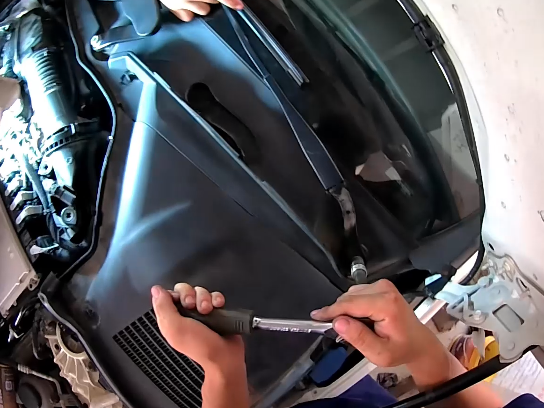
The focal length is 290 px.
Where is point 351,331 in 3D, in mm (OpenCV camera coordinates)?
(73, 118, 240)

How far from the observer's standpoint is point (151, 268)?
0.353 meters

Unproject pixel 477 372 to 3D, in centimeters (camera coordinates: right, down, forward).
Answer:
(21.9, 17.9, 20.9)

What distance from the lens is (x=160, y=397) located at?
0.371 m

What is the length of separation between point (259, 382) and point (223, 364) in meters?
0.181

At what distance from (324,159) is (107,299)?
369 millimetres

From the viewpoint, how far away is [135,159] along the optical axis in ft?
1.242

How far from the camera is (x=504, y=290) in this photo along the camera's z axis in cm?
25.1

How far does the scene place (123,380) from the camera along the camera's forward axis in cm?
36.1

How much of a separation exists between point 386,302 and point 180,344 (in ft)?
0.697

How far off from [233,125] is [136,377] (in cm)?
42.2

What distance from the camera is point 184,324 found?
265 mm

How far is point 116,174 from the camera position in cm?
38.0

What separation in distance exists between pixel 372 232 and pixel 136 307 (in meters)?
0.377

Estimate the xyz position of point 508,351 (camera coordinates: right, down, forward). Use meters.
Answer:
(0.227, 0.139, 0.178)

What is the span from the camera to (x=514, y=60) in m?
0.114

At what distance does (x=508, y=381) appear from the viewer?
49.30 inches
